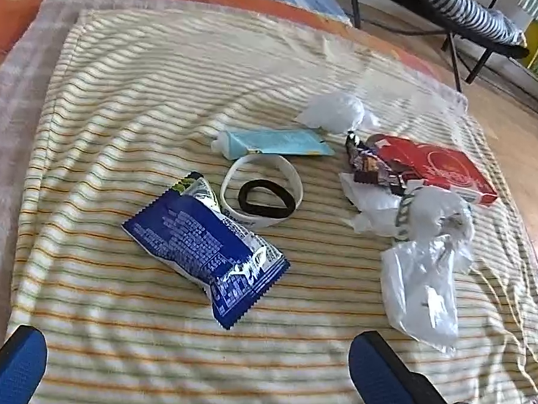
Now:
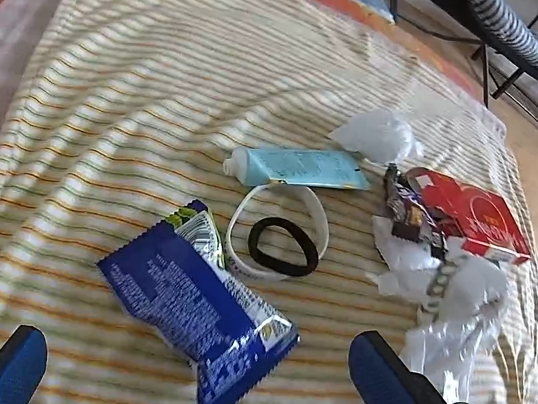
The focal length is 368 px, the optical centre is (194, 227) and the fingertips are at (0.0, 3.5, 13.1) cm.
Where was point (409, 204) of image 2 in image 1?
[365, 156]
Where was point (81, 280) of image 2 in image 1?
[112, 237]
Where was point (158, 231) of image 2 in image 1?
[167, 196]
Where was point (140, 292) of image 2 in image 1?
[158, 238]
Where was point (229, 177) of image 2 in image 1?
[216, 154]
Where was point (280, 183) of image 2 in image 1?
[257, 153]
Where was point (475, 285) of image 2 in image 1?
[431, 205]
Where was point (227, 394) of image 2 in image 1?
[237, 307]
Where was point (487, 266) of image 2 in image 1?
[441, 191]
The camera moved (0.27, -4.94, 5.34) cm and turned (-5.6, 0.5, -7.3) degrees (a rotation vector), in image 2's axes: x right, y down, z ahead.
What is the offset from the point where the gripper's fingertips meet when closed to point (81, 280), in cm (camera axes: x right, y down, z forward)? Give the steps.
Same point in image 1: (112, 237)
Lens distortion: small
Without the rotation = (112, 237) rotated by (5.6, -0.5, 7.3) degrees = (110, 190)
Shift in y = 190 − 280 = -90 px
Pixels from centre = 190 − 227 = -37 px
Depth = (focal length × move down − pixels from centre × move ahead) / shift = (368 × (-4.94) − (-37) × 5.34) / (-90) = (-1817.92 − (-197.58)) / (-90) = -1620.34 / (-90) = 18.0 cm
Right of the camera ≈ -5.7 cm
Down from the camera ≈ 2.7 cm
From the fingertips = (right, down, depth) − fingertips = (-5.7, 2.7, 18.0) − (0.0, 3.5, 13.1) = (-5.7, -0.8, 4.9) cm
Between the fingers? no
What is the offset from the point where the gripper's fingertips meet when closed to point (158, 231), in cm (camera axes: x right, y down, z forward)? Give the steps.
Same point in image 1: (167, 196)
Lens distortion: small
Without the rotation = (167, 196) rotated by (5.6, -0.5, 7.3) degrees = (170, 156)
Shift in y = 156 − 231 = -75 px
Pixels from centre = 156 − 227 = -71 px
Depth = (focal length × move down − pixels from centre × move ahead) / shift = (368 × (-4.94) − (-71) × 5.34) / (-75) = (-1817.92 − (-379.14)) / (-75) = -1438.78 / (-75) = 19.2 cm
Right of the camera = (x − centre x) × depth / focal length = (158 − 194) × 19.2 / 368 = -1.9 cm
Down from the camera = (y − centre y) × depth / focal length = (231 − 227) × 19.2 / 368 = 0.2 cm
From the fingertips = (right, down, depth) − fingertips = (-1.9, 0.2, 19.2) − (0.0, 3.5, 13.1) = (-1.9, -3.3, 6.1) cm
Between the fingers? no
